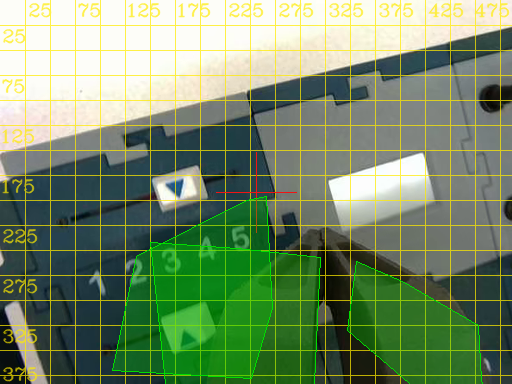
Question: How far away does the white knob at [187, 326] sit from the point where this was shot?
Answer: Approx. 145 millimeters

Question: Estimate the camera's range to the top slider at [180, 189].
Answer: Approx. 143 millimeters

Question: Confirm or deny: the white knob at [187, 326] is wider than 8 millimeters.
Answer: Yep

